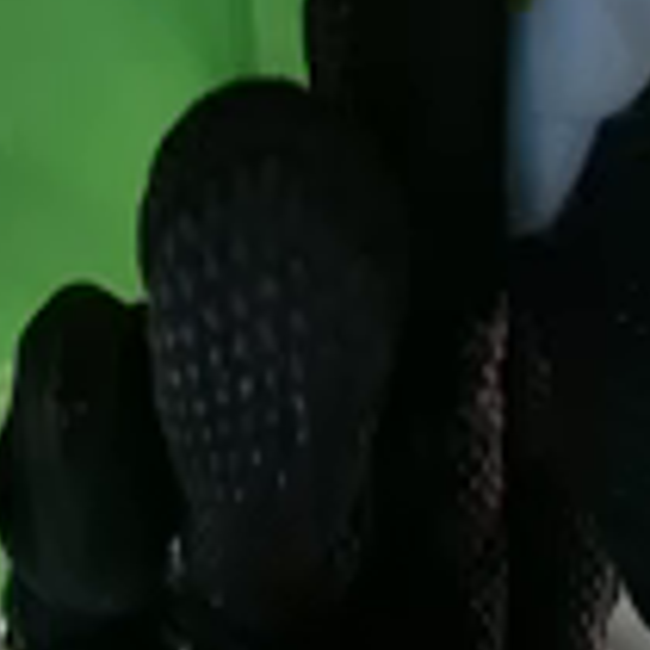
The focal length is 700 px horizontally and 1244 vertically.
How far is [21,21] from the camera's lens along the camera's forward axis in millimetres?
1100

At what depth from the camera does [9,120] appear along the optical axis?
3.590ft

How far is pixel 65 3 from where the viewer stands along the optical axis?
1.134m

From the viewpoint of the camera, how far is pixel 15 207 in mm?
1102

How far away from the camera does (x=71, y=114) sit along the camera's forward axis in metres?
1.144

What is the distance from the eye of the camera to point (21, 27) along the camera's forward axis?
3.609 ft

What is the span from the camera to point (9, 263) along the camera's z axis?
1101 mm
